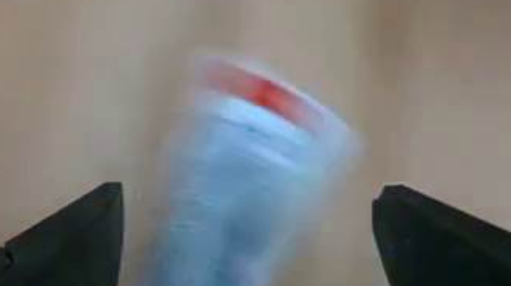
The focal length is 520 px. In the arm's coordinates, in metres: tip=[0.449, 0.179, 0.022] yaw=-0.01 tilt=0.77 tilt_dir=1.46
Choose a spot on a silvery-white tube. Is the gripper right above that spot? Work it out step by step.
Silvery-white tube: at (223, 229)
Spot straight below the gripper: (240, 214)
Offset right in the picture ≈ -0.004 m
Offset up in the picture ≈ -0.004 m
Picture right, in the arm's axes = (cos(yaw), sin(yaw)) = (cos(-0.01), sin(-0.01)) = (1.000, -0.010)
Picture up, in the arm's axes = (-sin(yaw), cos(yaw)) = (0.010, 1.000)
Move = offset right · picture right + offset up · picture up = -0.004 · (1.000, -0.010) + (-0.004) · (0.010, 1.000) = (-0.004, -0.004) m
Target = tip + move = (0.449, 0.179) + (-0.004, -0.004) = (0.445, 0.175) m
Distance to move = √((-0.004)² + (-0.004)²) = 0.006 m
Lined up (within 0.02 m)? 0.006 < 0.02, so yes
